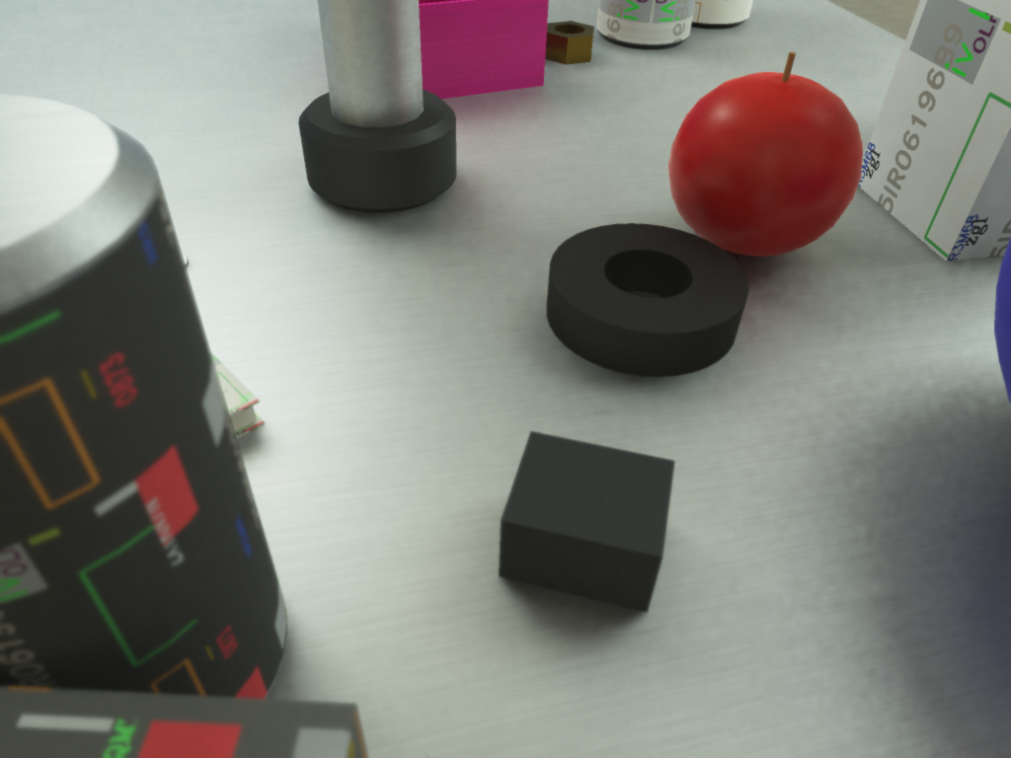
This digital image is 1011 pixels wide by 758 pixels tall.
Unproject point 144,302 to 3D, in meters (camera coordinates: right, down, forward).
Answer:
(-0.049, -0.010, 0.102)

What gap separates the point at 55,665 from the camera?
11.7 cm

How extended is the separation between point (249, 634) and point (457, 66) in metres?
0.366

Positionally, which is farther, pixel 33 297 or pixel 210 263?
pixel 210 263

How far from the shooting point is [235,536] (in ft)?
0.458

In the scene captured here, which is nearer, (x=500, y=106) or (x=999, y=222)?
(x=999, y=222)

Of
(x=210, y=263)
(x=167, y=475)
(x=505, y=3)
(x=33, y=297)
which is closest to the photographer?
(x=33, y=297)

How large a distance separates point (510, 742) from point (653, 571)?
50 mm

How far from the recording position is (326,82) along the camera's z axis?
0.458 metres

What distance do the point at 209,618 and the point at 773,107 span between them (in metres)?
0.249

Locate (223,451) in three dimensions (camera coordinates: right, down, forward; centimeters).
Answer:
(-4.9, 1.3, 13.2)

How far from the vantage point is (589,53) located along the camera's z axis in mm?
495

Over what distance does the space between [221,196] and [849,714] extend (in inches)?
12.44

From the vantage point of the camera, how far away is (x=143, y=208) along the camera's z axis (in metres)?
0.100

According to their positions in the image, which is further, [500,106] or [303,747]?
[500,106]

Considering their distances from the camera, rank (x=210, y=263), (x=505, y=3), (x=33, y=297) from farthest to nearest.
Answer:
(x=505, y=3), (x=210, y=263), (x=33, y=297)

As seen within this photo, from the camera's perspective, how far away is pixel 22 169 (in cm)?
9.9

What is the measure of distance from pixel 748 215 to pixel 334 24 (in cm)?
18.0

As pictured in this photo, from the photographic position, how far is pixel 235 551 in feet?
0.460

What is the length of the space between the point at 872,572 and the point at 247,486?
0.527ft

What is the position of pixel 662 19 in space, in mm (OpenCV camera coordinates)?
(106, -241, 504)

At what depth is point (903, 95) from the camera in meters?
0.334

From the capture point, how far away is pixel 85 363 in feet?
0.311
